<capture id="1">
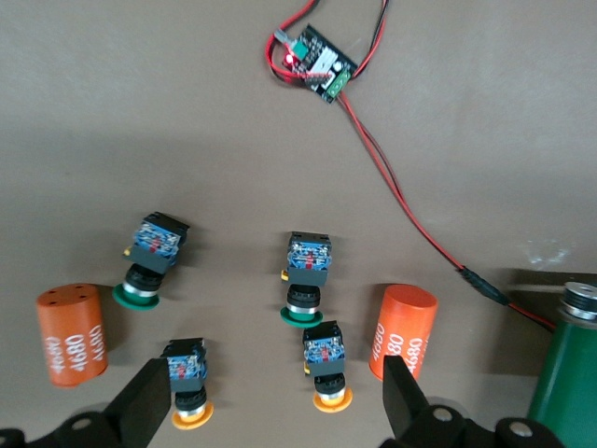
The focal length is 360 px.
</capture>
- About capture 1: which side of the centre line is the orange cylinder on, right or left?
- Left
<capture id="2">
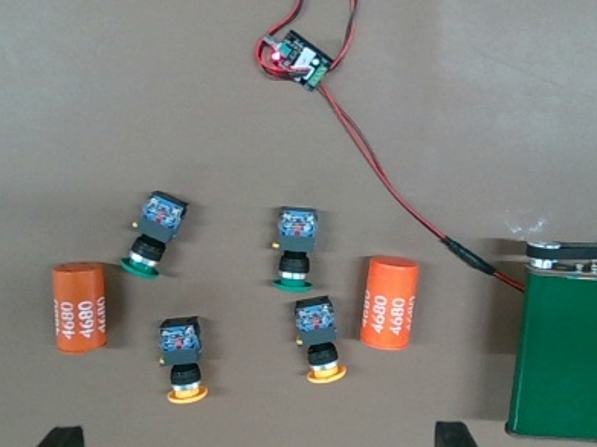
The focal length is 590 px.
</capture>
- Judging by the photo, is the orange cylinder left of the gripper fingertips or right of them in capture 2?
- Right
